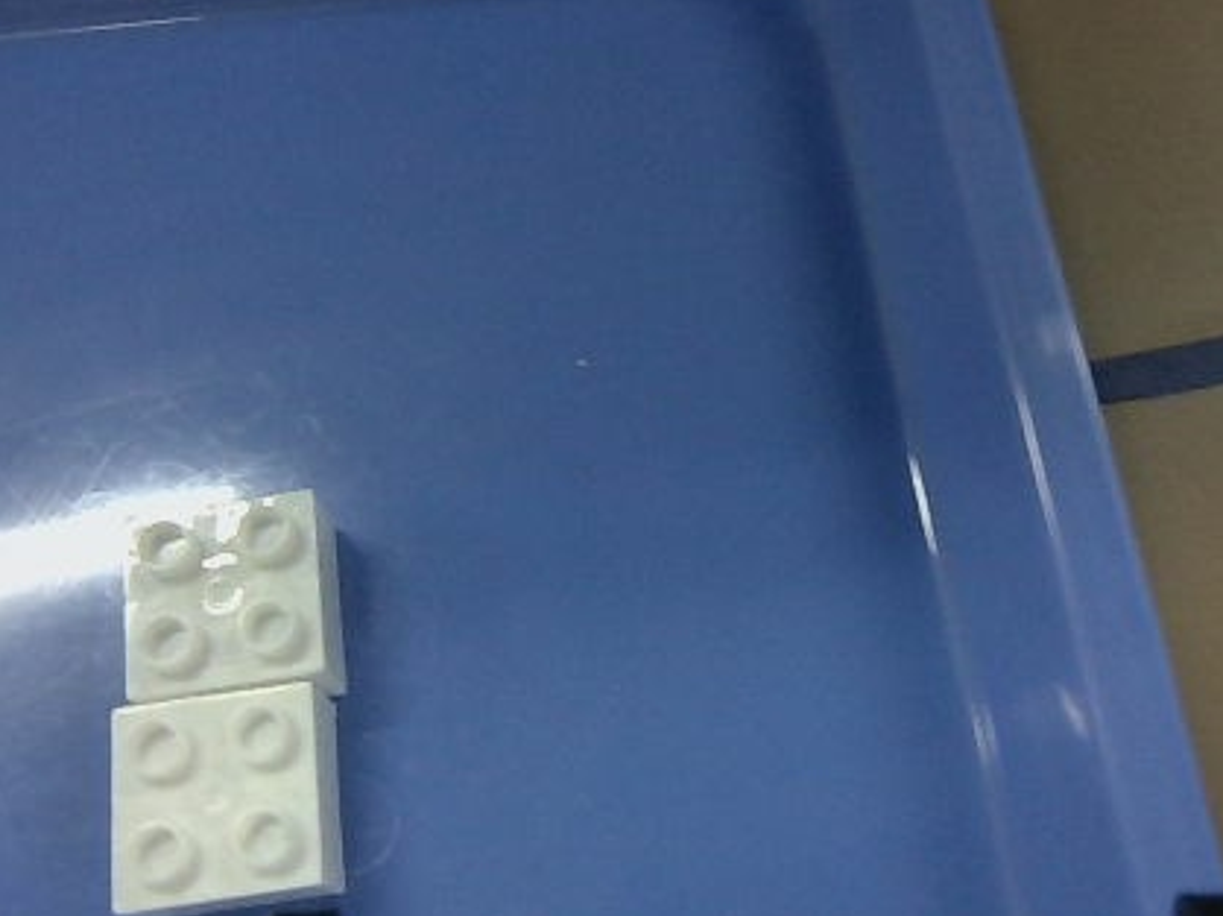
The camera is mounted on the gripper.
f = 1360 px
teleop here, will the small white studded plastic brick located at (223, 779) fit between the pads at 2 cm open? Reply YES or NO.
NO
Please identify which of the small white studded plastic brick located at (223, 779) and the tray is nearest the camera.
the small white studded plastic brick
